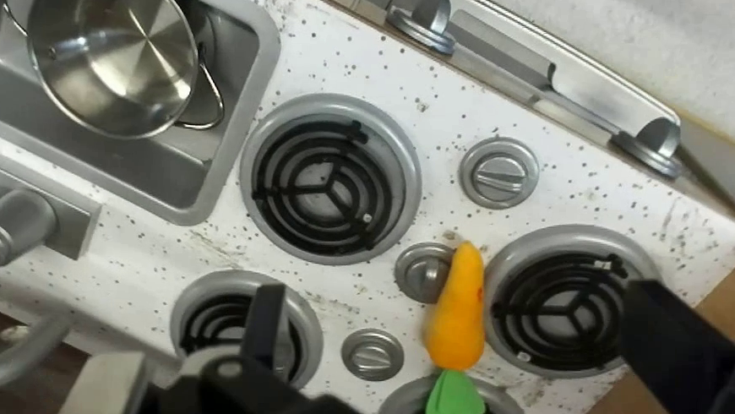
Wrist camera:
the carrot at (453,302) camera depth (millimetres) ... 448
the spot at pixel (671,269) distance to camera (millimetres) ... 453
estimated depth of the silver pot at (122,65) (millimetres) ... 462
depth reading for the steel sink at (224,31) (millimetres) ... 435
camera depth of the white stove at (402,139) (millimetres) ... 436
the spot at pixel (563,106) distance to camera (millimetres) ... 479
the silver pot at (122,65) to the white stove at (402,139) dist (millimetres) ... 216
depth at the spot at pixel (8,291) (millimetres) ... 548
